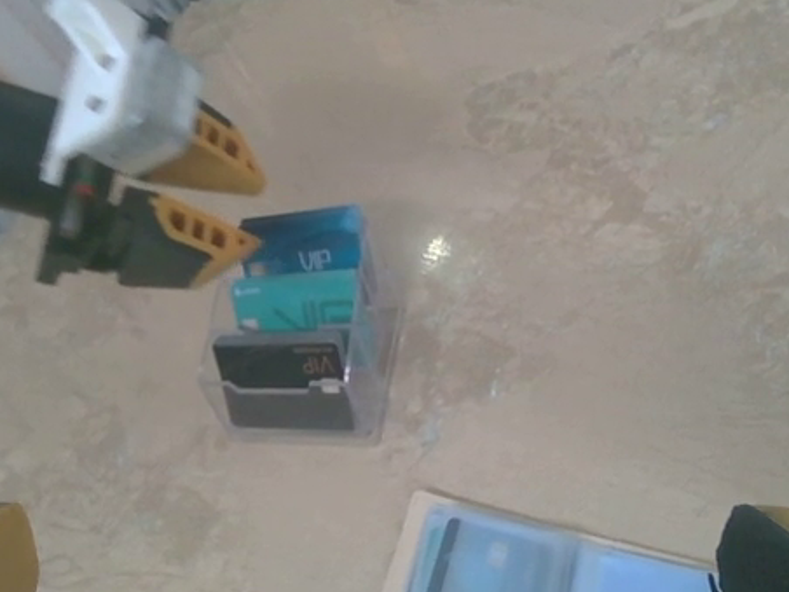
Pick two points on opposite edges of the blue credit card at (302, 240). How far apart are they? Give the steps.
Real size ≈ 3.6 cm
Edges: (300, 212), (306, 271)
Size in the image = √((306 - 300)² + (271 - 212)²) = 59 px
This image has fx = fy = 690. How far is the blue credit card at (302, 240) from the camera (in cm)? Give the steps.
Distance from the camera = focal length × real size / size in the image = 690 × 3.6 / 59 = 42.1 cm
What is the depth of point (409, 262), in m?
0.459
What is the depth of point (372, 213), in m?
0.500
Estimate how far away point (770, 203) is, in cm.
37.5
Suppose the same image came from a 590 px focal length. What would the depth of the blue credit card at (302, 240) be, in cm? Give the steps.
Distance from the camera = focal length × real size / size in the image = 590 × 3.6 / 59 = 36.0 cm
